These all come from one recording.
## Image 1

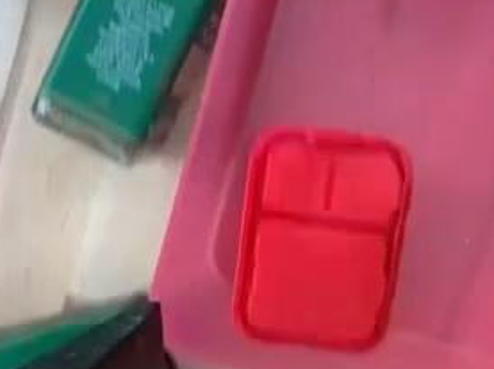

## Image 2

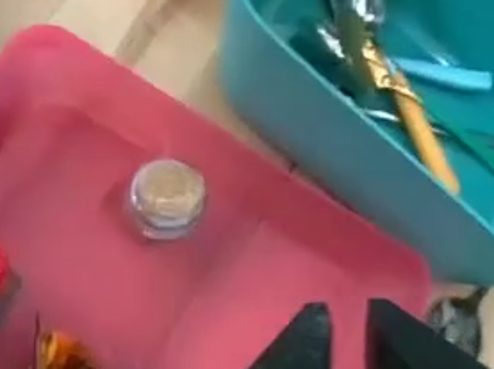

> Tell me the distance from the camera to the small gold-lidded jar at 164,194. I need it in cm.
Roughly 29.1 cm.
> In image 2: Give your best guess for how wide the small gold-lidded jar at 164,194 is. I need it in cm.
Roughly 3.9 cm.
